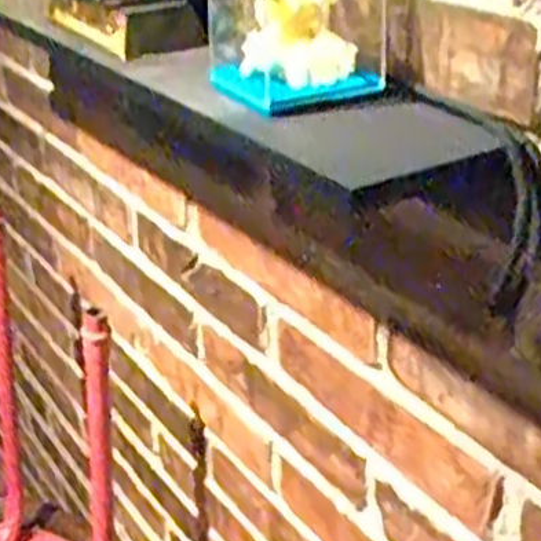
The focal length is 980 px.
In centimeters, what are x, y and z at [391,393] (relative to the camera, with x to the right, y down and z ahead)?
(7.4, 7.5, 60.7)

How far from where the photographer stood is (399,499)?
62.4 centimetres

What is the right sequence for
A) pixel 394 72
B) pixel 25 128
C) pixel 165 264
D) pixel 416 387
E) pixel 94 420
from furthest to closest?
pixel 25 128 → pixel 165 264 → pixel 94 420 → pixel 416 387 → pixel 394 72

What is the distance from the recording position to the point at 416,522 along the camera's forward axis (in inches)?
24.35

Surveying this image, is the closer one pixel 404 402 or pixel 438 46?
pixel 438 46

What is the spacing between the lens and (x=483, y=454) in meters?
0.551

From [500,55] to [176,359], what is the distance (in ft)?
1.693

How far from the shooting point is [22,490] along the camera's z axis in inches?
46.27

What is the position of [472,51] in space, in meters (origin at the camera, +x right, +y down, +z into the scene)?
(0.097, -0.105, 0.481)

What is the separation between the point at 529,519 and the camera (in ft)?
1.756

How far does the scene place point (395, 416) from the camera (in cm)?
60.8

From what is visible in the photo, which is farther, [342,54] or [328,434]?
[328,434]

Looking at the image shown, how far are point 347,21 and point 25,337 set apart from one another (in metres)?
0.873

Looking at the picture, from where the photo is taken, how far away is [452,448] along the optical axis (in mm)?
573

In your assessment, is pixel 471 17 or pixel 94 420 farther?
pixel 94 420

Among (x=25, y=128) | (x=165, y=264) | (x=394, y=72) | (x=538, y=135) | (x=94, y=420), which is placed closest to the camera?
(x=538, y=135)

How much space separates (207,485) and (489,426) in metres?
0.443

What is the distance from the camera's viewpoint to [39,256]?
111.3cm

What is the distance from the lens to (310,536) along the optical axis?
761 mm

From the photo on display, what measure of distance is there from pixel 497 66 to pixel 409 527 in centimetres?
30.3

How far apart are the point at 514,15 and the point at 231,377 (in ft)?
1.489

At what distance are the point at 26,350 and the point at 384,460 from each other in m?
0.794

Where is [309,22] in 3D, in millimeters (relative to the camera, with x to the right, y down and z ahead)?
(20, -133, 530)
